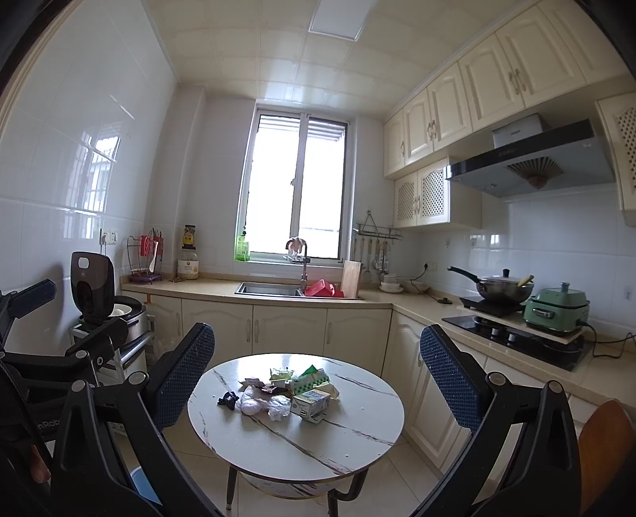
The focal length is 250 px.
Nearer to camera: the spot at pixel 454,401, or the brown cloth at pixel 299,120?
not found
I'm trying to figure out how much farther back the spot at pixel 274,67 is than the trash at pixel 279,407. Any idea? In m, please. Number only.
0.92
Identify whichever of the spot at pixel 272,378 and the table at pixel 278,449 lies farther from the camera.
spot at pixel 272,378
